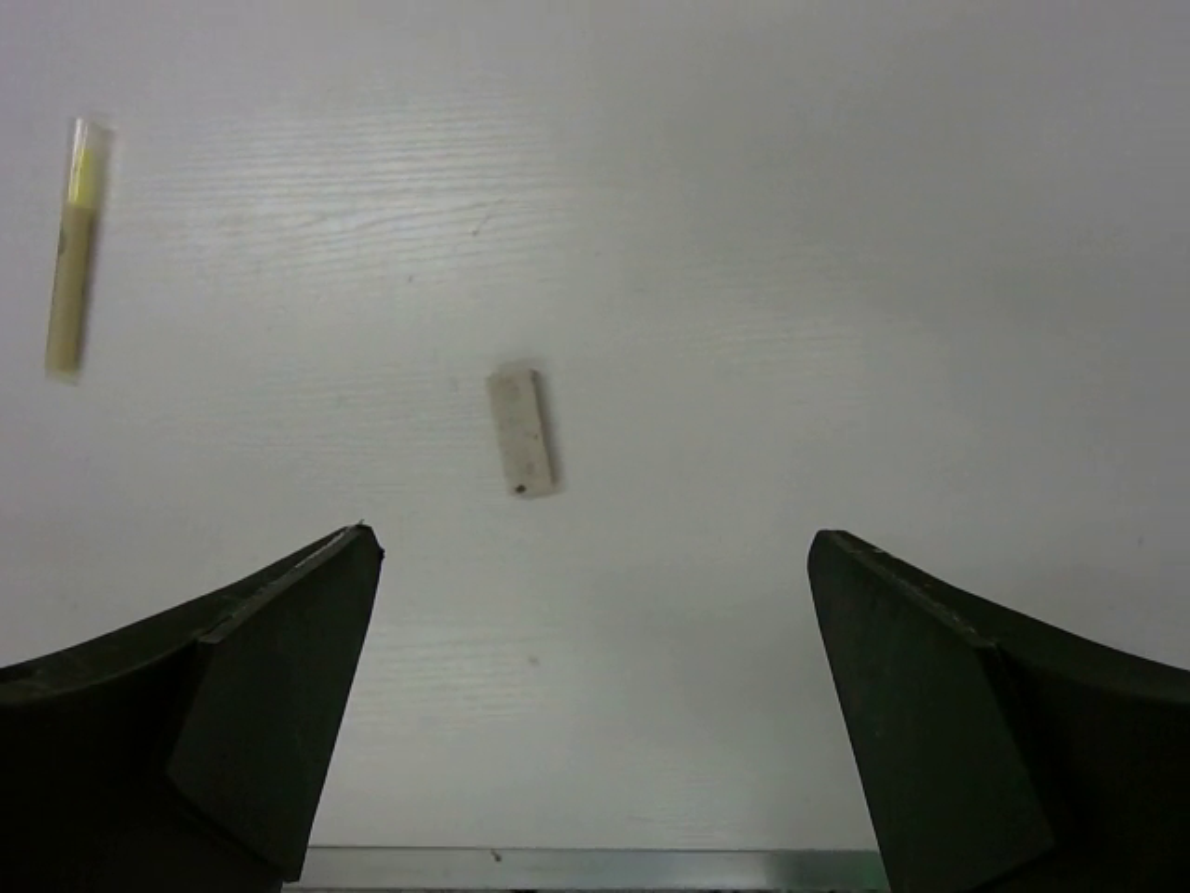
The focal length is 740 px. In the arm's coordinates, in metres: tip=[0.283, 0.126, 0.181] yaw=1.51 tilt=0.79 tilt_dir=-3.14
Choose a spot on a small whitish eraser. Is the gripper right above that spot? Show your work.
Small whitish eraser: at (514, 386)
Spot straight below the gripper: (621, 465)
Gap right in the image ≈ -0.046 m
Gap up in the image ≈ 0.035 m
Image right, in the arm's axes = (cos(yaw), sin(yaw)) = (cos(1.51), sin(1.51)) = (0.061, 0.998)
Image up, in the arm's axes = (-sin(yaw), cos(yaw)) = (-0.998, 0.061)
Move = gap right × image right + gap up × image up = -0.046 × (0.061, 0.998) + 0.035 × (-0.998, 0.061) = (-0.038, -0.044) m
New position = tip + move = (0.283, 0.126) + (-0.038, -0.044) = (0.245, 0.082) m
Distance to move = √((-0.038)² + (-0.044)²) = 0.058 m
Lined up (within 0.02 m)? 0.058 ≥ 0.02, so no
